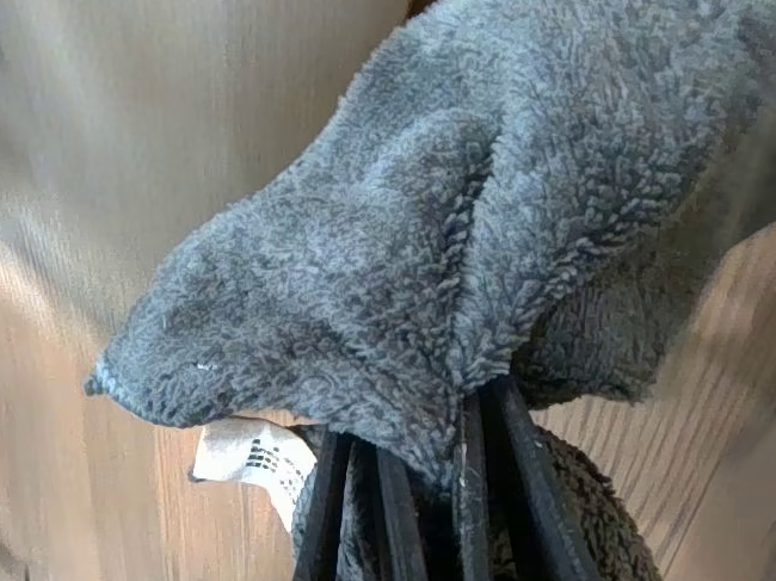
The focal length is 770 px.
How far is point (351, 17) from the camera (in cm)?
23.8
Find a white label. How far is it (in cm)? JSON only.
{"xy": [242, 464], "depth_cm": 13.2}
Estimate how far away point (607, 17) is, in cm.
11.7
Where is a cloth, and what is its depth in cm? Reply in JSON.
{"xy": [475, 226], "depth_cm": 11.4}
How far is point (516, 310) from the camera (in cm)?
11.2
